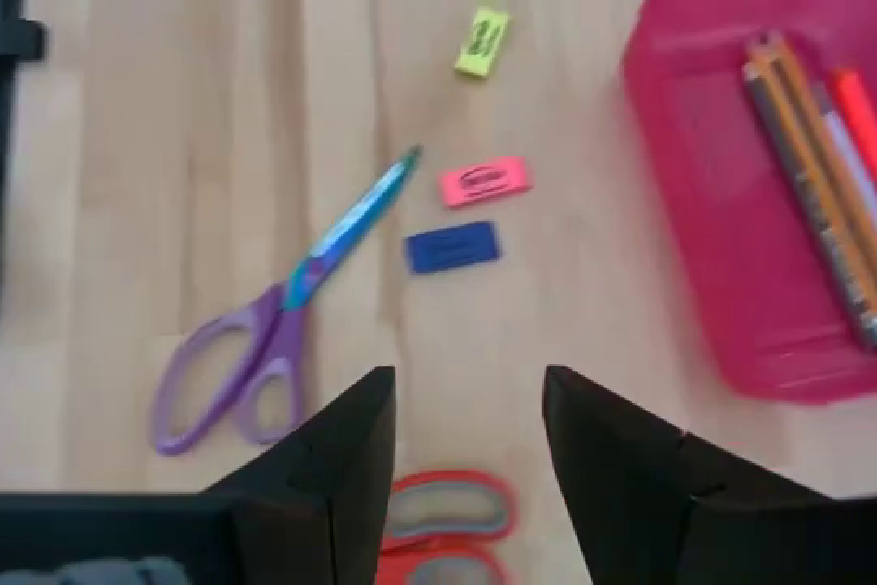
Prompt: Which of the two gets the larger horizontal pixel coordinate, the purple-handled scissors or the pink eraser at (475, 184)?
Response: The pink eraser.

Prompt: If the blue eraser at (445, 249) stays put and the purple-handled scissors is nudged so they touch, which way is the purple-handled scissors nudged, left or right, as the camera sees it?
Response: Right.

